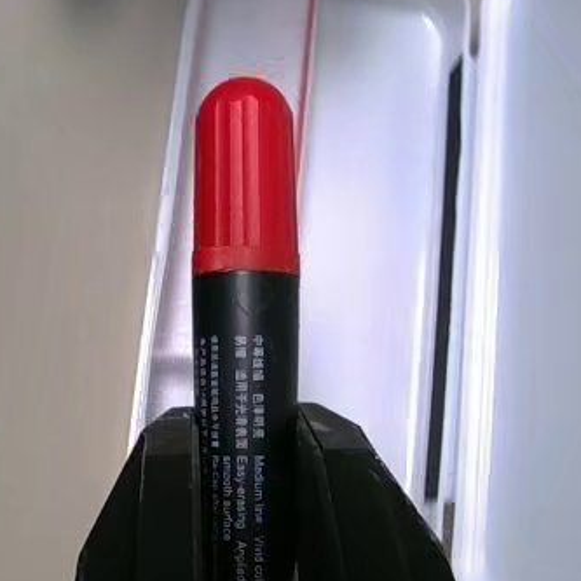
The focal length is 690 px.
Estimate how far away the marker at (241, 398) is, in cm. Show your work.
Physical span ~ 1.6 cm
Opposite edges: (196, 398), (295, 398)
Span in pixels = 295 - 196 = 99 px
Distance from the camera = focal length * physical span / span in pixels = 690 * 1.6 / 99 = 11.2 cm
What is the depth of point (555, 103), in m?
0.179
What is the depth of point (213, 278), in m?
0.112
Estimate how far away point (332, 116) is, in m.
0.212
